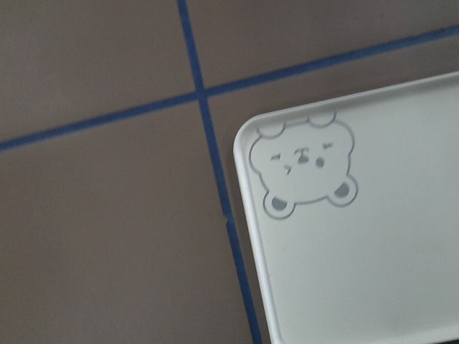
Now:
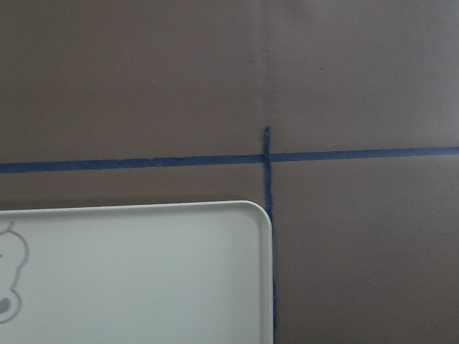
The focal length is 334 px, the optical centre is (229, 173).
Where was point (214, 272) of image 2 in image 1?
out of view
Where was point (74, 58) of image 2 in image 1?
out of view
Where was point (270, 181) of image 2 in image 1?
out of view
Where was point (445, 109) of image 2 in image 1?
out of view
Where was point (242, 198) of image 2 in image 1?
out of view
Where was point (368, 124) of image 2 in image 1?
out of view
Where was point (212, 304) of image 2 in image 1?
out of view
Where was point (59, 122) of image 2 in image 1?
[353, 12]
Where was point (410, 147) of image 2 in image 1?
out of view
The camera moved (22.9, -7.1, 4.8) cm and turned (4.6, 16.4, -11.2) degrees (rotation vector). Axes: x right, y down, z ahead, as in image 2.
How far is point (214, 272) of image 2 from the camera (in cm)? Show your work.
Same point in image 1: out of view, so can't triangulate
Estimated depth ≈ 37.4 cm
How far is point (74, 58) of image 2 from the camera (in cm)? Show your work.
Same point in image 1: out of view, so can't triangulate
Estimated depth ≈ 35.2 cm
